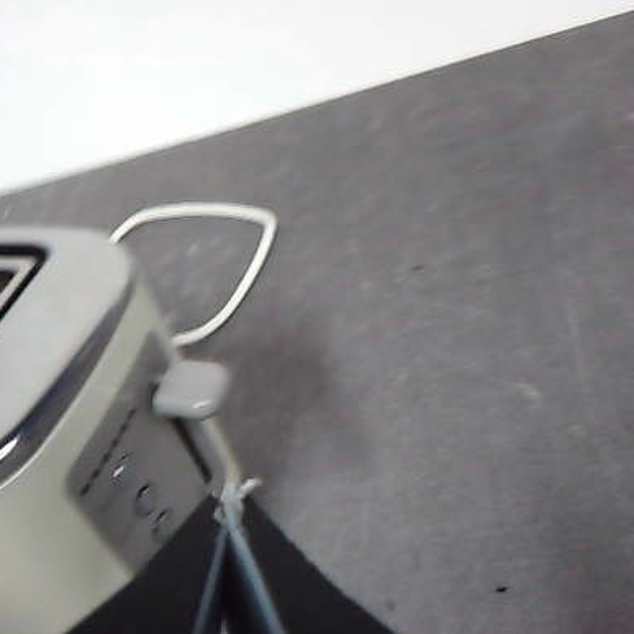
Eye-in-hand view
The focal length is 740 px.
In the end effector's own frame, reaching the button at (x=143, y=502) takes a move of 0.04 m left, 0.09 m down and 0.15 m forward.
